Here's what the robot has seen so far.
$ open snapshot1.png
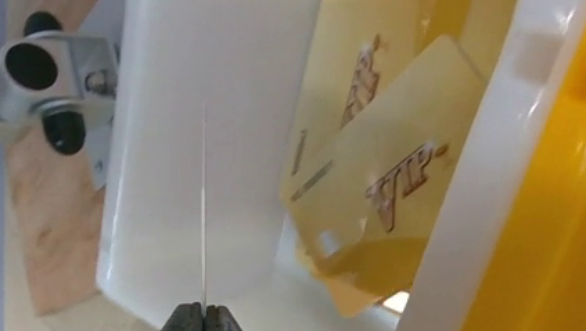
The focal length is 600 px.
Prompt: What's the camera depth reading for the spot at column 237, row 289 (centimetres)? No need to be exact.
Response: 24 centimeters

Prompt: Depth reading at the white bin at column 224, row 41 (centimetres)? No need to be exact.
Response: 19 centimeters

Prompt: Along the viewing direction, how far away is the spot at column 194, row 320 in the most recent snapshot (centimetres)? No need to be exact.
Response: 12 centimeters

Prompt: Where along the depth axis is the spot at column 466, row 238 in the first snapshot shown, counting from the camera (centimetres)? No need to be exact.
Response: 10 centimeters

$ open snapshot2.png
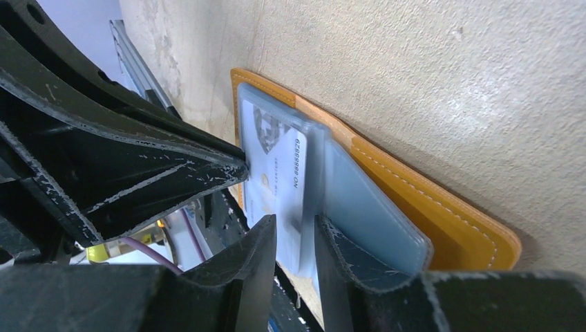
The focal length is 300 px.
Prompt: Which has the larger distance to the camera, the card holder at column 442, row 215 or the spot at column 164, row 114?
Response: the spot at column 164, row 114

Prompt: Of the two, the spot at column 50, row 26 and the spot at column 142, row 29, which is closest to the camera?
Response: the spot at column 50, row 26

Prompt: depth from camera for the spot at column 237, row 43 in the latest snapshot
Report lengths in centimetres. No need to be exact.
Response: 17 centimeters

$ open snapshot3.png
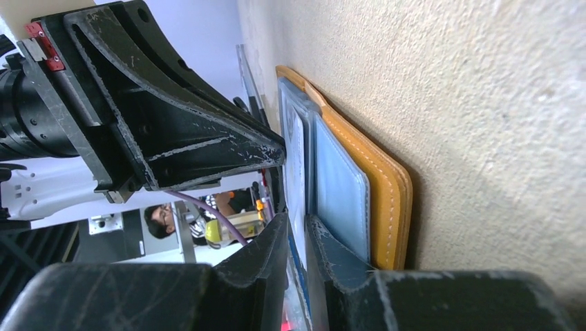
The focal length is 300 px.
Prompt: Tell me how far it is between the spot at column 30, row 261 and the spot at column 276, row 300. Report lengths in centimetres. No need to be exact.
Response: 421 centimeters

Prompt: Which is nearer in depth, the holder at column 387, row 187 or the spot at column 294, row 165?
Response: the holder at column 387, row 187

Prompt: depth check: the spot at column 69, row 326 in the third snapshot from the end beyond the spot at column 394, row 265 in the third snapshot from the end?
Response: yes

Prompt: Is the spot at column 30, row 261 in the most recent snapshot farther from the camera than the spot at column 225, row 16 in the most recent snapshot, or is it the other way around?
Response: the spot at column 30, row 261 in the most recent snapshot

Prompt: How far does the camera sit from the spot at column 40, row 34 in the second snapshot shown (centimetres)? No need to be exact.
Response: 12 centimeters

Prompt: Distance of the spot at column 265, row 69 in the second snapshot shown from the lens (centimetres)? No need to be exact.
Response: 16 centimeters

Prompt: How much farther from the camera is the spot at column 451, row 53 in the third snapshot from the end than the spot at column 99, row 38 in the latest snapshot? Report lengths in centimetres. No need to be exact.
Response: 5 centimeters

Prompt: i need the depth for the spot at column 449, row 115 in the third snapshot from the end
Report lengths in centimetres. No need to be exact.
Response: 18 centimeters

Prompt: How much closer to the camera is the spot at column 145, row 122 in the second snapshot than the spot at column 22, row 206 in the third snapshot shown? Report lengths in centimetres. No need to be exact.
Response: 25 centimeters

